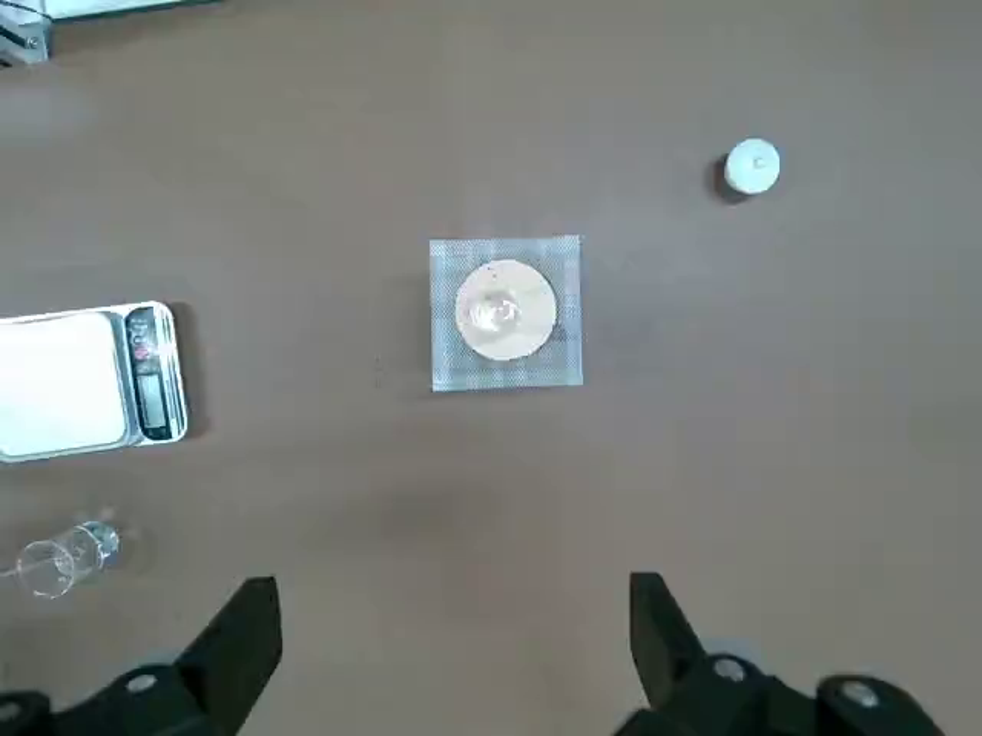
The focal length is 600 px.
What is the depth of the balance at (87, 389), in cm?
61.3
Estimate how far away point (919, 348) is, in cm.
60.7
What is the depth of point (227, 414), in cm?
63.7
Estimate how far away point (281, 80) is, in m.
0.61
